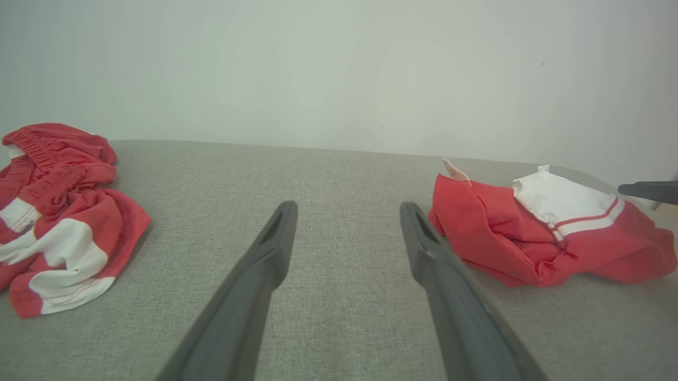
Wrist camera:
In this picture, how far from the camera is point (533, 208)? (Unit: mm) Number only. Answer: 245
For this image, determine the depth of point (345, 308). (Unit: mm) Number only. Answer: 197
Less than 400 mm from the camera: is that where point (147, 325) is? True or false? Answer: True
